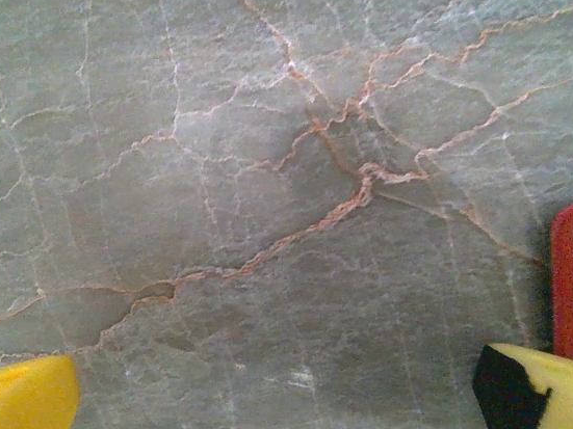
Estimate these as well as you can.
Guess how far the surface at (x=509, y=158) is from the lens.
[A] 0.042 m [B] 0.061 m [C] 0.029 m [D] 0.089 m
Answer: [D]
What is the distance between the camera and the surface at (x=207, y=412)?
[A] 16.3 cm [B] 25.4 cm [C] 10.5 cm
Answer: [C]
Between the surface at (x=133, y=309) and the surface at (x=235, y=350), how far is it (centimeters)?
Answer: 2.8 cm
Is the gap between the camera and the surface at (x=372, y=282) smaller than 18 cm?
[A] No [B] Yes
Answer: [B]
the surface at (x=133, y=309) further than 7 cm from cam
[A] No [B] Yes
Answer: [B]
